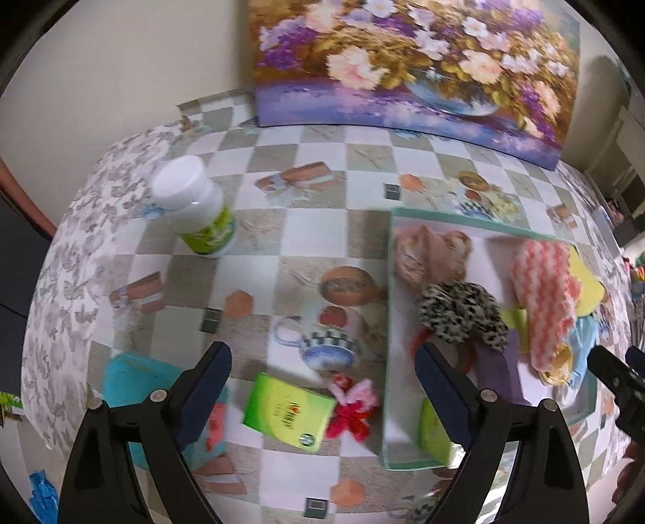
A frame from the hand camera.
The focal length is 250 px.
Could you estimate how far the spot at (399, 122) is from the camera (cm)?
31.9 centimetres

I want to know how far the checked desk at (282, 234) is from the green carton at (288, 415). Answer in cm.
17.5 centimetres

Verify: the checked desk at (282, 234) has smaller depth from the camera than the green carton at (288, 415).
no

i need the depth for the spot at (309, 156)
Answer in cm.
30.3 centimetres

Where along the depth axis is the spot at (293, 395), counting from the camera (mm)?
170 millimetres

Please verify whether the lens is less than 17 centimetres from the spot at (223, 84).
no

